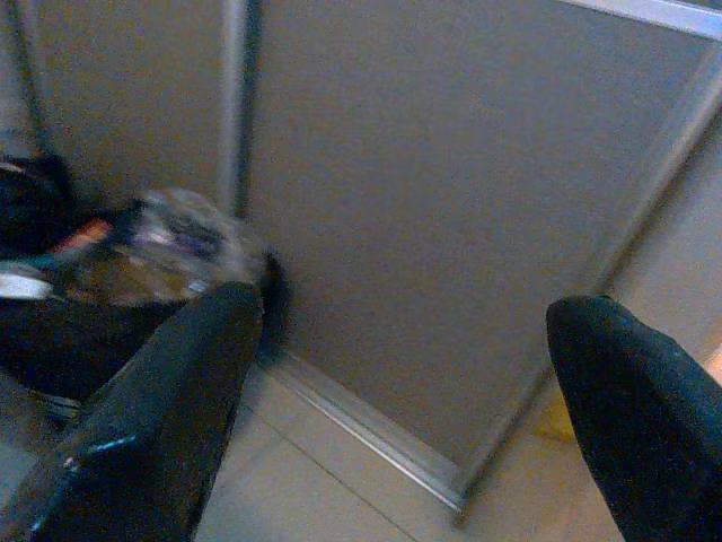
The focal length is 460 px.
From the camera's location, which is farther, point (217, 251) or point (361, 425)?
point (361, 425)

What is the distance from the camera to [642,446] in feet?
0.226

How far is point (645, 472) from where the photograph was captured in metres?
0.069

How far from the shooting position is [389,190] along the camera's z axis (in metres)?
0.700

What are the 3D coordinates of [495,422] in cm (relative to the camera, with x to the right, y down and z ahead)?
(21.7, 25.2, 77.0)

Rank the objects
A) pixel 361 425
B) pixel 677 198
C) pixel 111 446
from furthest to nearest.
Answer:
pixel 361 425, pixel 677 198, pixel 111 446

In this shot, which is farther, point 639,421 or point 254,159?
point 254,159

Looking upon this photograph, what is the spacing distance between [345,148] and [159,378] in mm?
680

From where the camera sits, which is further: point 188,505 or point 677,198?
point 677,198

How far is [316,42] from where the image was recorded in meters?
0.663

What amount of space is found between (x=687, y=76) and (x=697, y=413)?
1.751ft

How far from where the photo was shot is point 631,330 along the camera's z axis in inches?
3.07

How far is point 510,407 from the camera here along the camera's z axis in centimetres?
73.8

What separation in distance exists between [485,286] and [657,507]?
63.0 cm

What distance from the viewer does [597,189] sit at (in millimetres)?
548

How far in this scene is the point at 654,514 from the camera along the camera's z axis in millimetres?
67

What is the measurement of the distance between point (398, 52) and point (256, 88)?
10.64 inches

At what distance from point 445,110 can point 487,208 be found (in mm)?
142

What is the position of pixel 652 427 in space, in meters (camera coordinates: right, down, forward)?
(0.042, 0.023, 0.067)

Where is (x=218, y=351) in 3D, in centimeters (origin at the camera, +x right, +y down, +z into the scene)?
(-2.5, 1.3, 7.7)

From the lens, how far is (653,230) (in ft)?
1.809

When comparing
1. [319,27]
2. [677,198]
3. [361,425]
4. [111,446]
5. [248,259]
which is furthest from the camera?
[361,425]

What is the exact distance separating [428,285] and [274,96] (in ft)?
1.285
